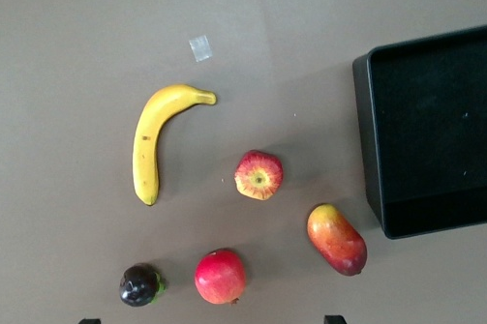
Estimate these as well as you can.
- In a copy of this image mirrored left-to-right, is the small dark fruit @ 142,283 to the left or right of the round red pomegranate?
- Right
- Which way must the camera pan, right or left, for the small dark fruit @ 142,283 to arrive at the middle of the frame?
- Left
